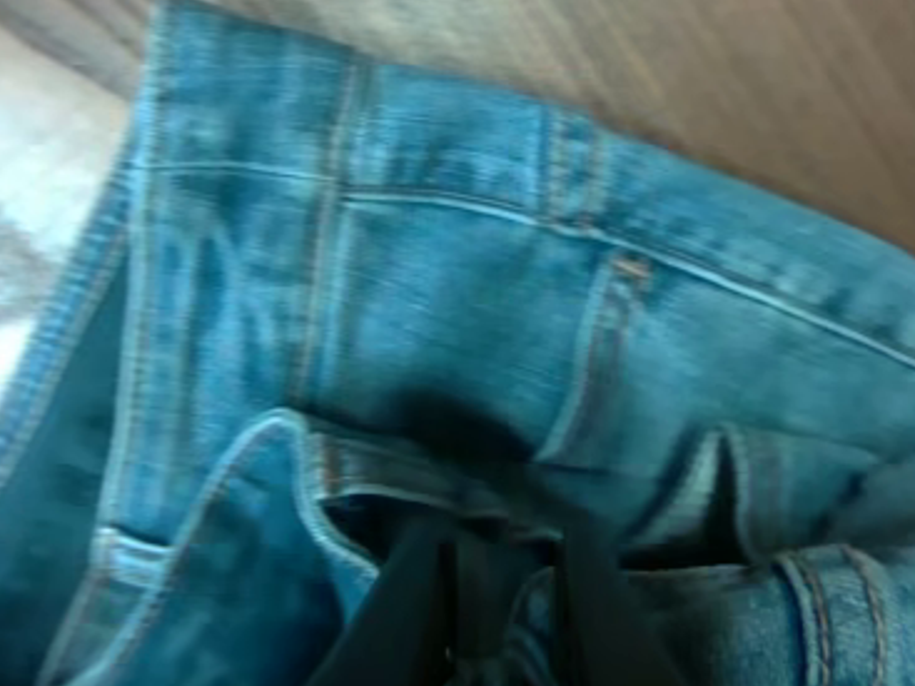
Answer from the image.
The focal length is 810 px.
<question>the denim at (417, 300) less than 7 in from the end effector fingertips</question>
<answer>yes</answer>
